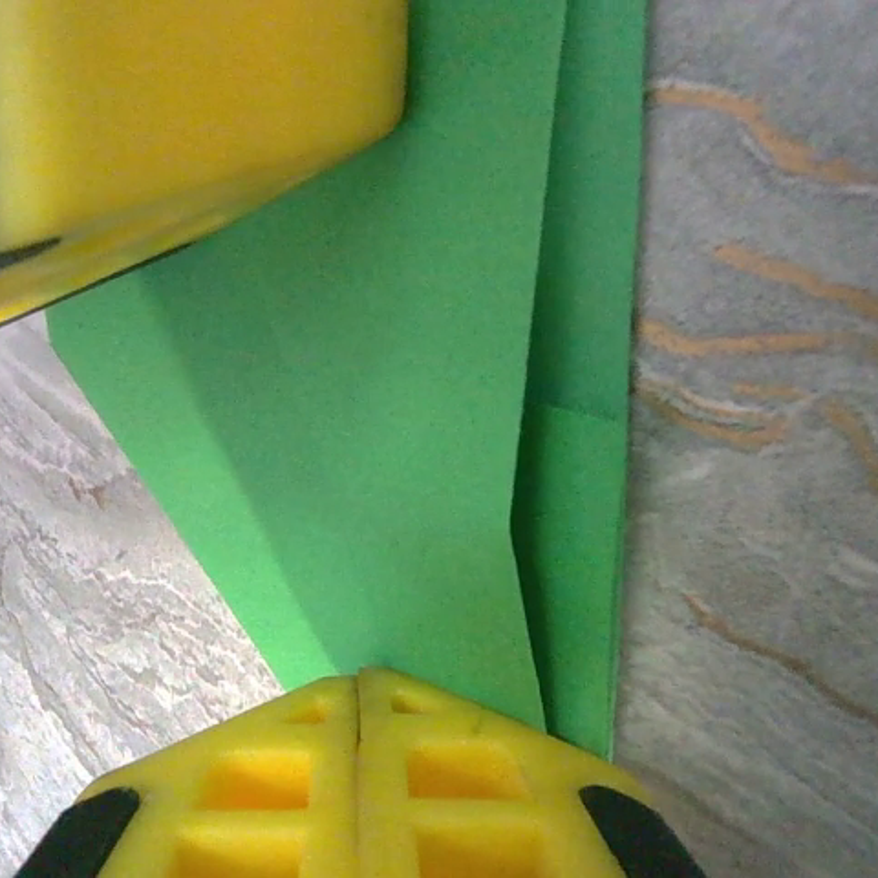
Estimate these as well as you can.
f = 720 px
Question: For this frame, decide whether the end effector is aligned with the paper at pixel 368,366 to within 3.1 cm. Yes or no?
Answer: No.

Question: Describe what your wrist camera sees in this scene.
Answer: Folded or overlapping green paper lies on a grey, stone-patterned surface with some orange-brown streaks. A smooth yellow object with rounded edges sits over the paper at the upper left. Your yellow gripper fingers are at the bottom of the view, over the lower end of the paper.

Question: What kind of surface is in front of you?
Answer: A grey, stone-patterned surface

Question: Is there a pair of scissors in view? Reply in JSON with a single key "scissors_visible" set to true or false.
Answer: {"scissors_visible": false}

